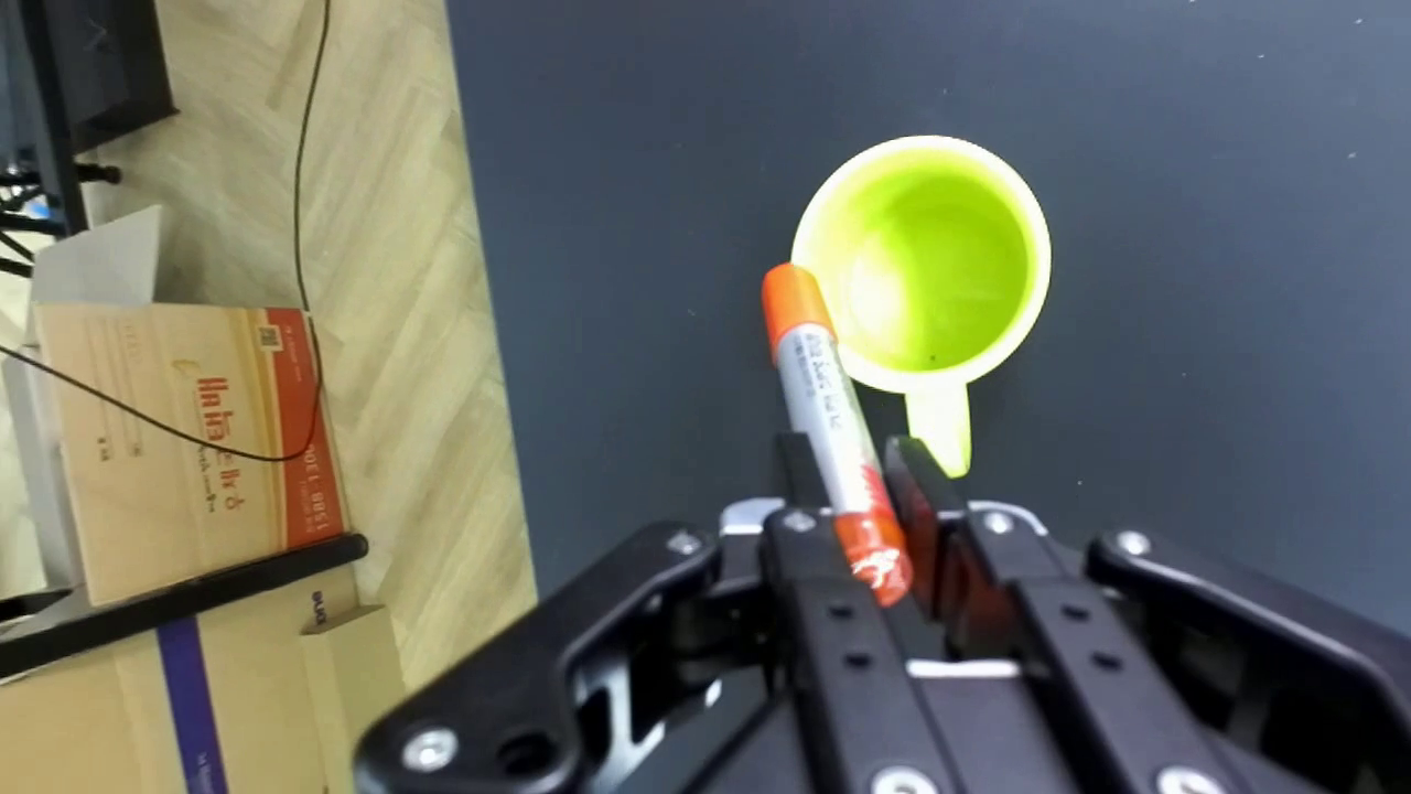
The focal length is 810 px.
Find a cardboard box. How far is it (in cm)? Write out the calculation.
Position in the image: (183, 508)
Opposite edges: (167, 304), (218, 568)
Apparent size = √((218 - 167)² + (568 - 304)²) = 269 px
True size ≈ 40.9 cm
Distance = focal length · true size / apparent size = 810 · 40.9 / 269 = 123.2 cm
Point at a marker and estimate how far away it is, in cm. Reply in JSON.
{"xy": [820, 398], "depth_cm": 17.8}
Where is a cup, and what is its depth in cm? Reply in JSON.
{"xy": [923, 229], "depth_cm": 33.7}
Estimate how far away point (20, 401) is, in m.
1.137
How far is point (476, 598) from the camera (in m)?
1.401
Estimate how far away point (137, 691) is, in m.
1.128
